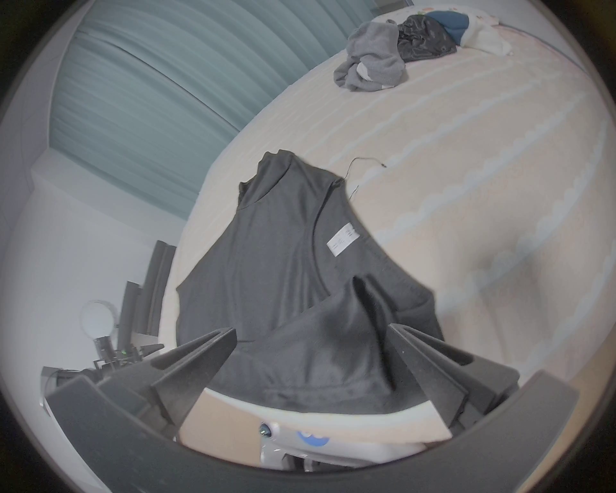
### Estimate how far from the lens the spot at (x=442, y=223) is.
That's 11.8 centimetres.

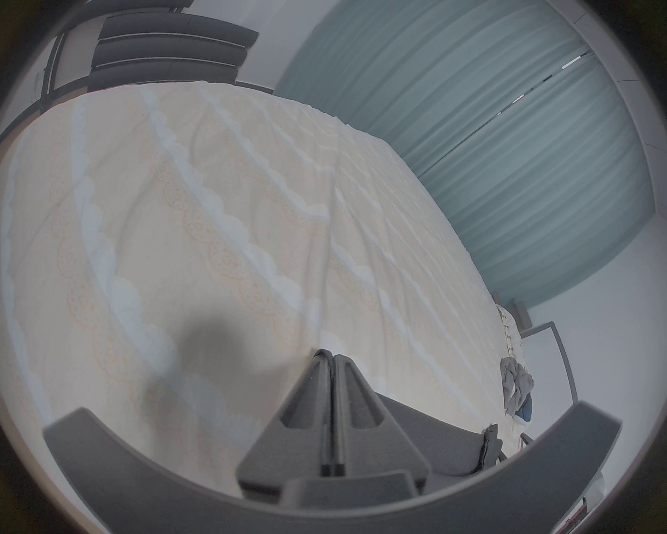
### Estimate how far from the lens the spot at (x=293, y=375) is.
That's 9.3 centimetres.

